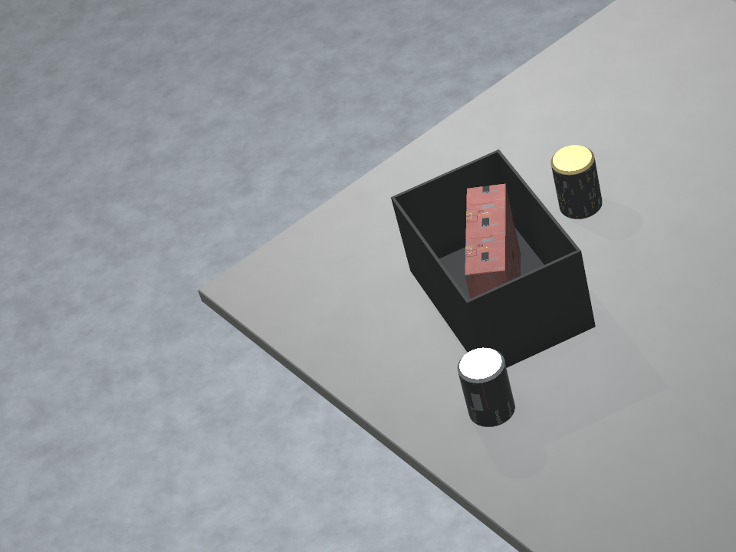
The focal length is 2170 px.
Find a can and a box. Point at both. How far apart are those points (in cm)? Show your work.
Can: pixel (486, 387), depth ≈ 332.8 cm
Box: pixel (490, 240), depth ≈ 346.0 cm
Offset in the image plane ≈ 22.8 cm
Depth offset = 346.0 − 332.8 = 13.2 cm
Distance = √(offset in the image plane² + depth offset²) = √(22.8² + 13.2²) = 26.3 cm
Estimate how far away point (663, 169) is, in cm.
374.5
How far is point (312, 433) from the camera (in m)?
4.616
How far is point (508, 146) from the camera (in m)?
3.873
